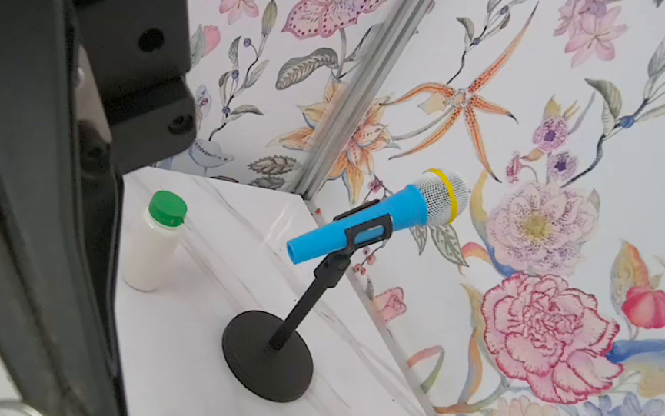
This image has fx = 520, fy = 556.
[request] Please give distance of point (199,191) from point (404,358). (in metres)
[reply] 0.386 m
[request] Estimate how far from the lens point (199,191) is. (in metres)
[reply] 0.780 m
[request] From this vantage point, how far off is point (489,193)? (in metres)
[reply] 0.744 m
